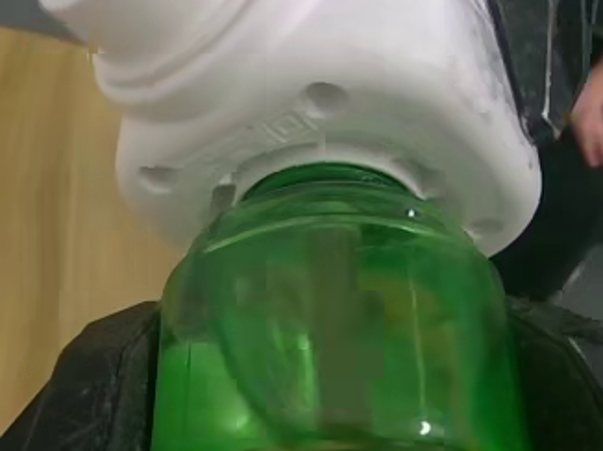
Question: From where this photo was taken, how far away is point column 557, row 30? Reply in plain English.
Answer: It's 9.6 centimeters away.

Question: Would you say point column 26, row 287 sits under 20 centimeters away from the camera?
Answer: no

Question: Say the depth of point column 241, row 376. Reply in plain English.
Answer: Somewhere near 7.1 centimeters.

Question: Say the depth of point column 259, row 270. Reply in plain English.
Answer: Maybe 7.5 centimeters.

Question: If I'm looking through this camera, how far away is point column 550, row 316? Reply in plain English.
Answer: Approximately 8.2 centimeters.

